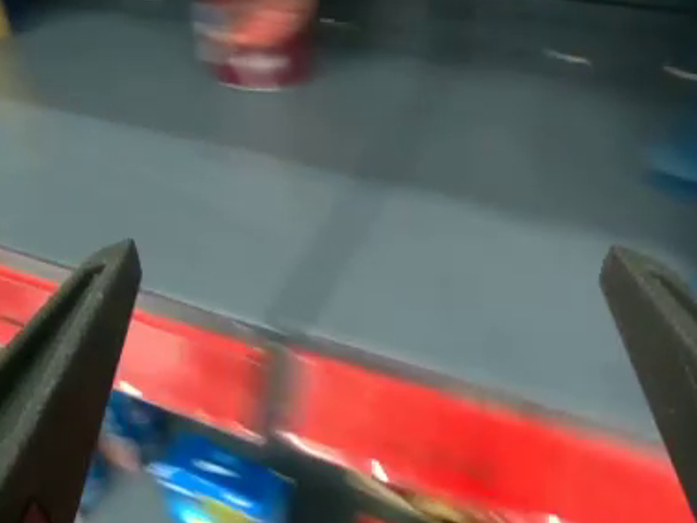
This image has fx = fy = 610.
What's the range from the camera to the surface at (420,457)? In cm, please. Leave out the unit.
27.1
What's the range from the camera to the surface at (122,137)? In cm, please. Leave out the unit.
39.3
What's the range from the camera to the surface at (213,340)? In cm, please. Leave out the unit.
28.5
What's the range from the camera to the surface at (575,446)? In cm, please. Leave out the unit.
24.5
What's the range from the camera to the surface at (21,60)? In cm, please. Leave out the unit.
47.9
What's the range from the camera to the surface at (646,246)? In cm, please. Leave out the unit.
31.3
